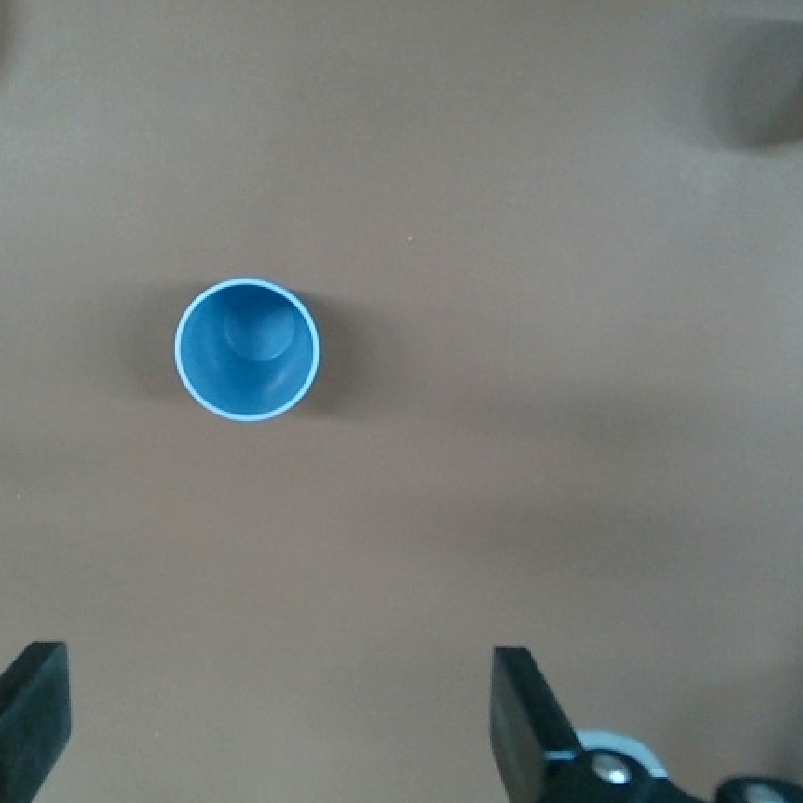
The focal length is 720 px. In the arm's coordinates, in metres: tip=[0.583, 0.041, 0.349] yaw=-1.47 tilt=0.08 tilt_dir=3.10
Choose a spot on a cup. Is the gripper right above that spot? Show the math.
Cup: at (248, 347)
Spot straight below the gripper: (320, 387)
Error right in the picture ≈ -0.049 m
Error up in the picture ≈ 0.029 m
Picture right, in the arm's axes = (cos(yaw), sin(yaw)) = (cos(-1.47), sin(-1.47)) = (0.101, -0.995)
Picture up, in the arm's axes = (-sin(yaw), cos(yaw)) = (0.995, 0.101)
Move = error right × picture right + error up × picture up = -0.049 × (0.101, -0.995) + 0.029 × (0.995, 0.101) = (0.024, 0.052) m
Target = tip + move = (0.583, 0.041) + (0.024, 0.052) = (0.607, 0.093) m
Length of the move = √(0.024² + 0.052²) = 0.057 m
Lined up (within 0.02 m)? 0.057 ≥ 0.02, so no
